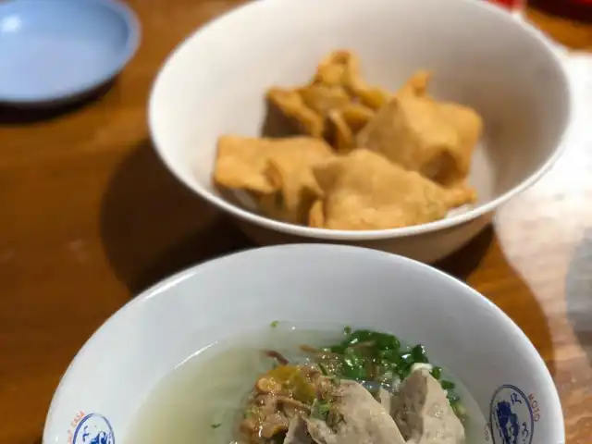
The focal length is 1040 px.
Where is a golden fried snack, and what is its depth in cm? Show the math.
Pixel: (376, 195)
Endpoints: (320, 188), (461, 201)
Span in the image = √((461 - 320)² + (201 - 188)²) = 142 px
True span ≈ 5.5 cm
Distance = focal length × true span / span in the image = 1040 × 5.5 / 142 = 40.3 cm
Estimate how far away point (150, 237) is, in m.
0.45
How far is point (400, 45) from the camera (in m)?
0.50
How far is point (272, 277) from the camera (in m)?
0.36
